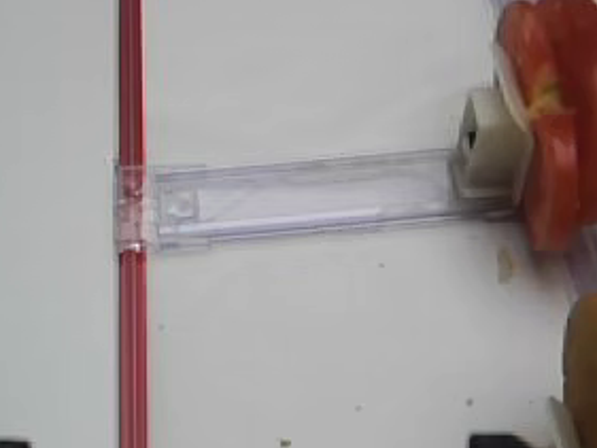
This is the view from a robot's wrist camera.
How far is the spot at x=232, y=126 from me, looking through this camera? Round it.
17 inches
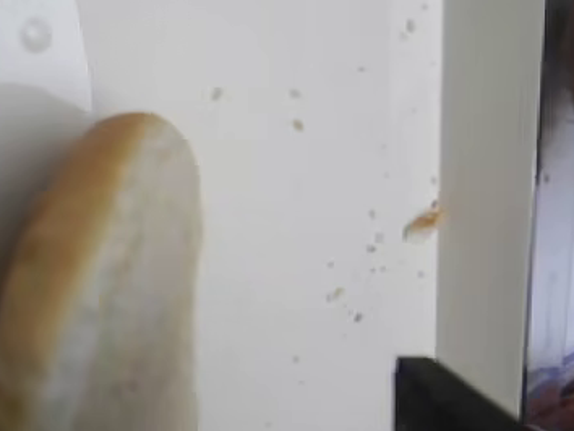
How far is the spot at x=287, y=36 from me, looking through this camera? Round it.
7 inches
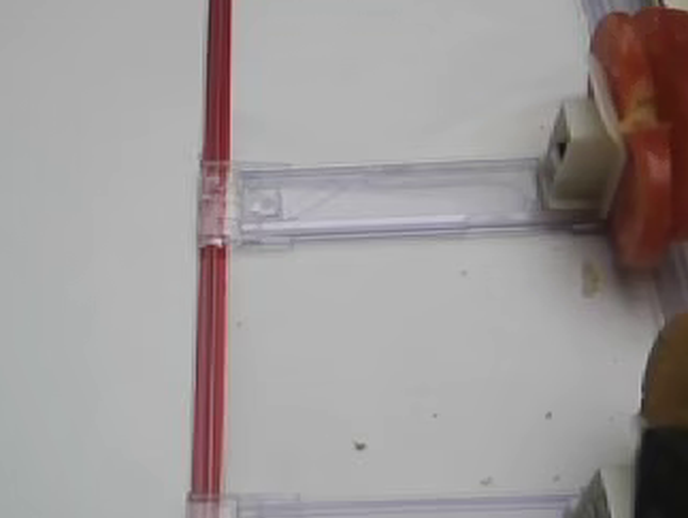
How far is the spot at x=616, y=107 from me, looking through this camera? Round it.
14 inches
